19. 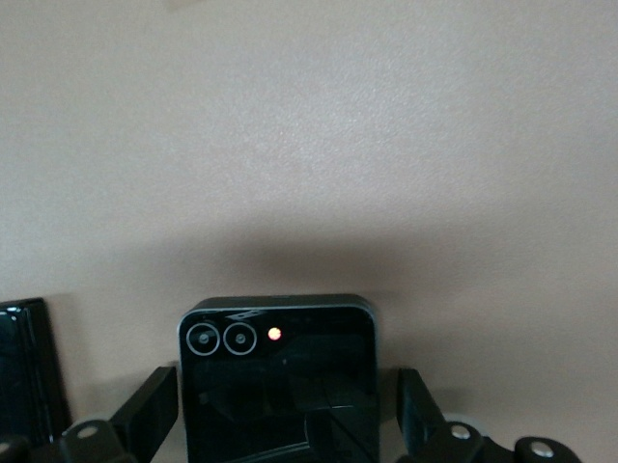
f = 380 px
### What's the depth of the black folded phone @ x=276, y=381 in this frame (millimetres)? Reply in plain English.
Maybe 132 mm.

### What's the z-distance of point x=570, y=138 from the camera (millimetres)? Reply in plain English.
I'd estimate 137 mm.

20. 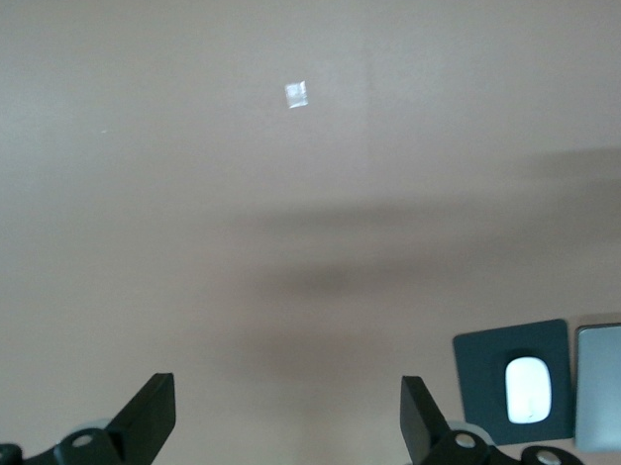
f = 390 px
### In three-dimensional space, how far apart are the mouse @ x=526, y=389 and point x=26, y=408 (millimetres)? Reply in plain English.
About 845 mm.

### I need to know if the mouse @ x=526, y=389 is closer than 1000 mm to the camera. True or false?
True.

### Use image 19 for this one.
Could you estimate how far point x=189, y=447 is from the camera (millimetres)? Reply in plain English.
Around 135 mm.

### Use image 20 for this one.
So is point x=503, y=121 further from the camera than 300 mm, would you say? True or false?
True.

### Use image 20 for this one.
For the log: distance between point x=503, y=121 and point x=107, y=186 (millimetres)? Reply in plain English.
556 mm or so.

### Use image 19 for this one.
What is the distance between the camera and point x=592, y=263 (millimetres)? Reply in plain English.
It's roughly 141 mm from the lens.

